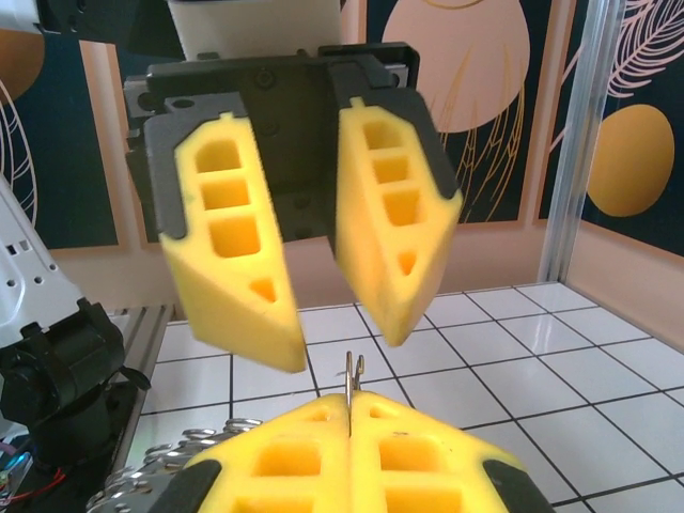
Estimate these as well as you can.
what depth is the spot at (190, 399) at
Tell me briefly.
The depth is 19.2 in.
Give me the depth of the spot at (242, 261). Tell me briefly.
3.6 in.
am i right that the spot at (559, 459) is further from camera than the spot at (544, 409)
No.
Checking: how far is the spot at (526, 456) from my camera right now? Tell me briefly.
16.1 in from the camera.
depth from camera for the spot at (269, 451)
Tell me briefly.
Looks like 2.7 in.
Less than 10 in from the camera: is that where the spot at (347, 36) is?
No.
